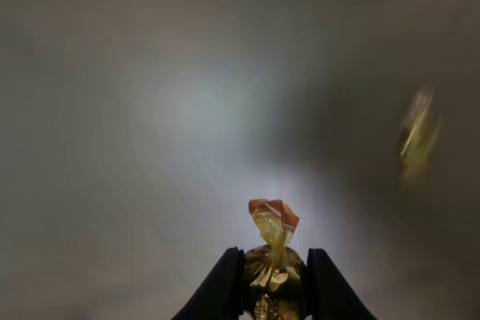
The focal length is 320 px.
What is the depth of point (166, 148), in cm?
24.3
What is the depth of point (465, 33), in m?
0.223
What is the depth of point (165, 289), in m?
0.257
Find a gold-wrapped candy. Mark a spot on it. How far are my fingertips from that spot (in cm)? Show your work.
Where the fingertips would meet: at (282, 250), depth ≈ 9.9 cm
Gold-wrapped candy: at (274, 295), depth ≈ 8.0 cm
Forward = object depth - fingertip depth = 8.0 - 9.9 = -1.9 cm
Right of the fingertips ≈ -0.2 cm
Down from the fingertips ≈ 0.5 cm
Distance = sqrt(forward^2 + right^2 + down^2) = sqrt((-1.9)^2 + (-0.2)^2 + 0.5^2) = 2.0 cm
